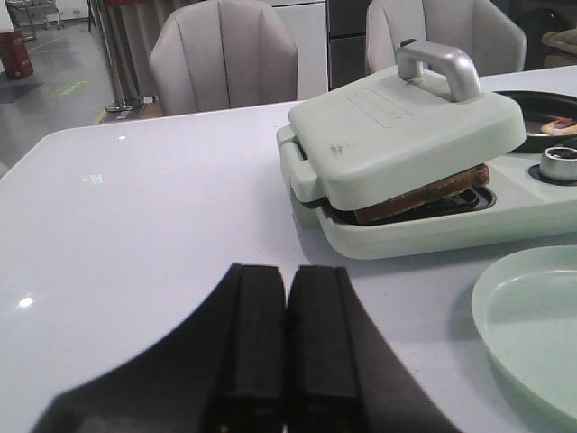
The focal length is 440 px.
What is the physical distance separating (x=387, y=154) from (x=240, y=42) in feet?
4.266

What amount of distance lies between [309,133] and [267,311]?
361mm

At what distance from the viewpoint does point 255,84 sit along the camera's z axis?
1550 millimetres

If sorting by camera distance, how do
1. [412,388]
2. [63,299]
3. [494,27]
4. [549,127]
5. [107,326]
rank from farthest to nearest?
[494,27] > [549,127] > [63,299] > [107,326] > [412,388]

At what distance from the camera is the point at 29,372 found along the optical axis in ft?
1.074

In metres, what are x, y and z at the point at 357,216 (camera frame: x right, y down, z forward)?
(0.055, 0.016, 0.355)

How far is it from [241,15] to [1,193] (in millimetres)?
1101

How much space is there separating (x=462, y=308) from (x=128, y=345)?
26.0 cm

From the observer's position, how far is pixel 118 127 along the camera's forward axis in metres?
0.853

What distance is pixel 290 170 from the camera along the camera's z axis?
0.419m

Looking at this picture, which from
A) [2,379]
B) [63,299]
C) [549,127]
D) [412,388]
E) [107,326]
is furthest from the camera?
[549,127]

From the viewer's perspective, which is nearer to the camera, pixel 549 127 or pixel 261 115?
pixel 549 127

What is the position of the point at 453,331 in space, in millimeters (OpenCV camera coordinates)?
(121, 99, 328)

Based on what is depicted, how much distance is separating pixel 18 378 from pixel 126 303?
9.3 centimetres

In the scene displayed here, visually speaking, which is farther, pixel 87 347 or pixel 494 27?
pixel 494 27

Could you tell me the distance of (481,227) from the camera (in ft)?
1.202

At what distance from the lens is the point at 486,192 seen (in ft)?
1.270

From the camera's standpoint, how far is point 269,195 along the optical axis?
54.9 centimetres

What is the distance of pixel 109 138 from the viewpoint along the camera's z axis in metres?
0.802

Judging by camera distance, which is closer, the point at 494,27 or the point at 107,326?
the point at 107,326

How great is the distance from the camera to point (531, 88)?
33.25 inches

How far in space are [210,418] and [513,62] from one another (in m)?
1.451

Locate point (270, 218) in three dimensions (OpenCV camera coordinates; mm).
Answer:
(-22, 25, 497)
